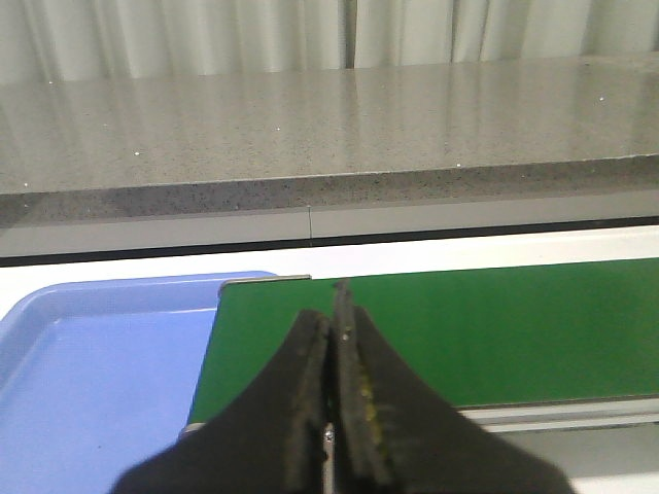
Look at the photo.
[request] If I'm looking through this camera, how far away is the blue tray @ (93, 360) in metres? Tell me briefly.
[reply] The depth of the blue tray @ (93, 360) is 0.450m.
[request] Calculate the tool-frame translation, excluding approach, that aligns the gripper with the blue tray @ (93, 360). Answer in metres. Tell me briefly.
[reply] The gripper should go 0.204m to the left and 0.196m down.
